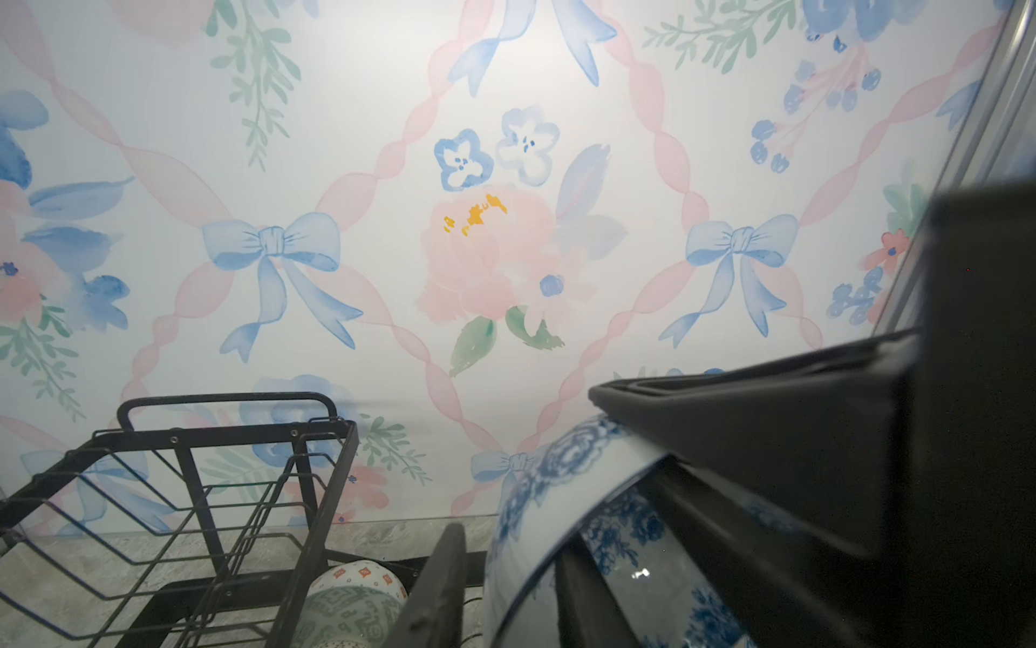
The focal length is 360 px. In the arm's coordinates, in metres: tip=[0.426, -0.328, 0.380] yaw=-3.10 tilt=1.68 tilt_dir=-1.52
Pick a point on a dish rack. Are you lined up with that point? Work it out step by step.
Dish rack: pixel (199, 514)
Where the gripper would land if lowered vertically: (506, 543)
Offset right in the image ≈ -0.278 m
Offset up in the image ≈ 0.198 m
Image right, in the arm's axes = (cos(yaw), sin(yaw)) = (cos(-3.10), sin(-3.10)) = (-0.999, -0.042)
Image up, in the arm's axes = (-sin(yaw), cos(yaw)) = (0.042, -0.999)
Move = offset right × image right + offset up × image up = -0.278 × (-0.999, -0.042) + 0.198 × (0.042, -0.999) = (0.286, -0.186) m
New position = tip + move = (0.426, -0.328) + (0.286, -0.186) = (0.712, -0.514) m
Distance to move = √(0.286² + (-0.186)²) = 0.341 m
Lined up (within 0.02 m)? 0.341 ≥ 0.02, so no
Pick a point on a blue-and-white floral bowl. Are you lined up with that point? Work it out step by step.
Blue-and-white floral bowl: pixel (577, 491)
Where the gripper would land if lowered vertically: (506, 543)
Offset right in the image ≈ 0.016 m
Offset up in the image ≈ 0.000 m
Image right, in the arm's axes = (cos(yaw), sin(yaw)) = (cos(-3.10), sin(-3.10)) = (-0.999, -0.042)
Image up, in the arm's axes = (-sin(yaw), cos(yaw)) = (0.042, -0.999)
Move = offset right × image right + offset up × image up = 0.016 × (-0.999, -0.042) + 0.000 × (0.042, -0.999) = (-0.016, -0.001) m
New position = tip + move = (0.426, -0.328) + (-0.016, -0.001) = (0.410, -0.329) m
Distance to move = √((-0.016)² + (-0.001)²) = 0.016 m
Lined up (within 0.02 m)? 0.016 < 0.02, so yes
